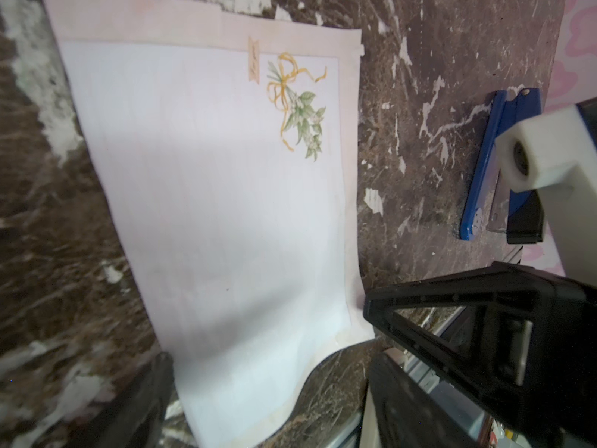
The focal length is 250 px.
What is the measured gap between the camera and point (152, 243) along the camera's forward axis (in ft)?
0.267

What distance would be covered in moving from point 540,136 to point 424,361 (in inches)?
4.69

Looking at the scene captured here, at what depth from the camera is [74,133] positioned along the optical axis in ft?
0.206

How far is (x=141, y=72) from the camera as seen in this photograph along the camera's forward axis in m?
0.072

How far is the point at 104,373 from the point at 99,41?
9.7 centimetres

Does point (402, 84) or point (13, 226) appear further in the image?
point (402, 84)

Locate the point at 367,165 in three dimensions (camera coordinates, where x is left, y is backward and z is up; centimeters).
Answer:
(-4.1, -15.9, 3.3)

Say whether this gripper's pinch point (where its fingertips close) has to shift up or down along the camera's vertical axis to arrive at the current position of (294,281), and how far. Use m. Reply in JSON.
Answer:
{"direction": "up", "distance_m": 0.023}

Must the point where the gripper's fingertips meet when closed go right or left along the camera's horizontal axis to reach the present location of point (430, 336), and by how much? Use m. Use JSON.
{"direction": "right", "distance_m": 0.085}

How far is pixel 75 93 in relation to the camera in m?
0.062

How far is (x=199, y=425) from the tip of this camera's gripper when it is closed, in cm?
4.8

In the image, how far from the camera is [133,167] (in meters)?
0.074

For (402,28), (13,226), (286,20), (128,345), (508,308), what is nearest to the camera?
(13,226)

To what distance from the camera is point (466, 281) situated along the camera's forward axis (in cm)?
14.4

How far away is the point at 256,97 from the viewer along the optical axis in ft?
0.327

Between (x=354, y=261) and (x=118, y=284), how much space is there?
13.1 cm

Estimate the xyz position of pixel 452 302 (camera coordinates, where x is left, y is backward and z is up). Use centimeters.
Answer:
(-7.9, -14.2, -3.9)

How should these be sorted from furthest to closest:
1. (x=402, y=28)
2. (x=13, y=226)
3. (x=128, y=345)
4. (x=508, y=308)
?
(x=402, y=28)
(x=508, y=308)
(x=128, y=345)
(x=13, y=226)

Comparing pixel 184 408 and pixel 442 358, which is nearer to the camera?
pixel 184 408

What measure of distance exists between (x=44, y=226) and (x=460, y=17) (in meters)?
0.287

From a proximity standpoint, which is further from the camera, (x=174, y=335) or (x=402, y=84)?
(x=402, y=84)

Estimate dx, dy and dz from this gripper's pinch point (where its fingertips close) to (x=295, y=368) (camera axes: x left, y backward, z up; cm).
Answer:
(-0.9, -5.0, -2.6)

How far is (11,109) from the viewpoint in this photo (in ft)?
0.177

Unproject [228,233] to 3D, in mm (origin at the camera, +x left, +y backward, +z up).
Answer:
(30, -101, -4)

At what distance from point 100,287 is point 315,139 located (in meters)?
0.105

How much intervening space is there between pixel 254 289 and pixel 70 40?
0.100 metres

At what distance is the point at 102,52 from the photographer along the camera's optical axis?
0.211 ft
